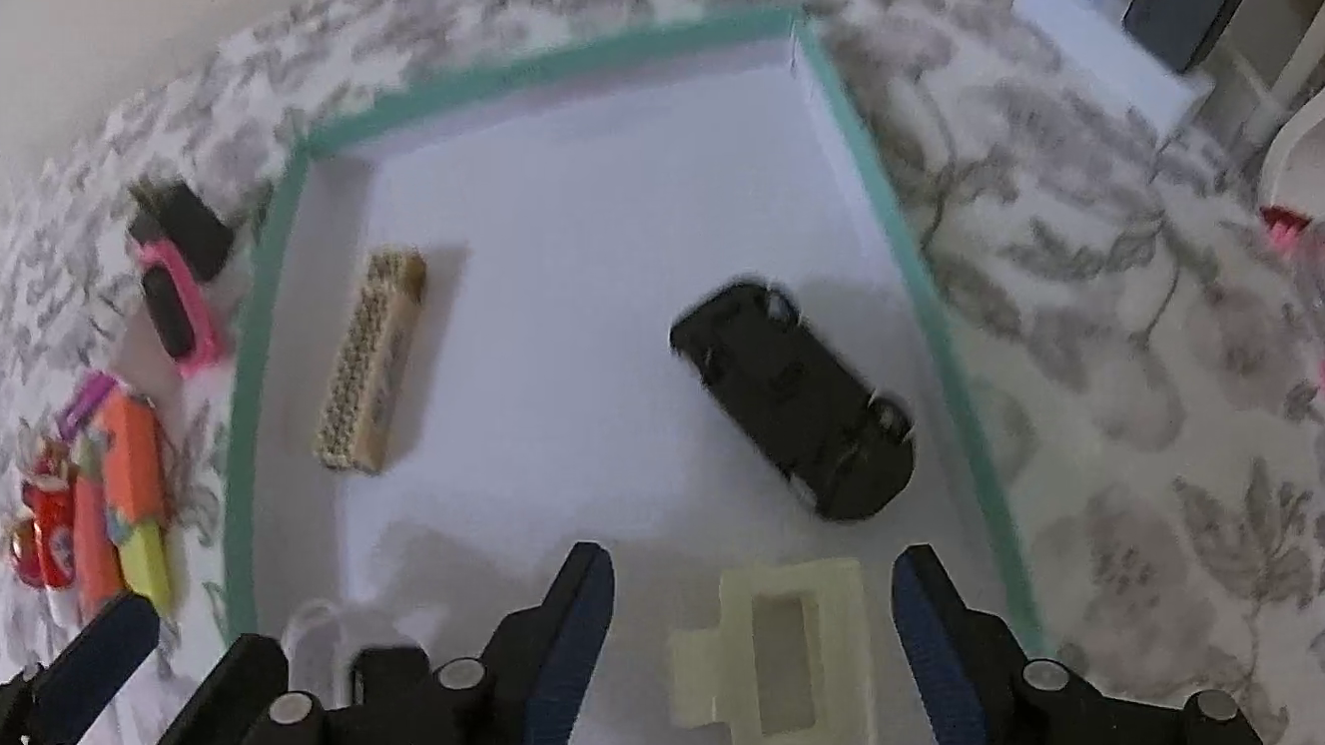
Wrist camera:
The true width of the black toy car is 33 mm.
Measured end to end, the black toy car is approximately 73 mm.
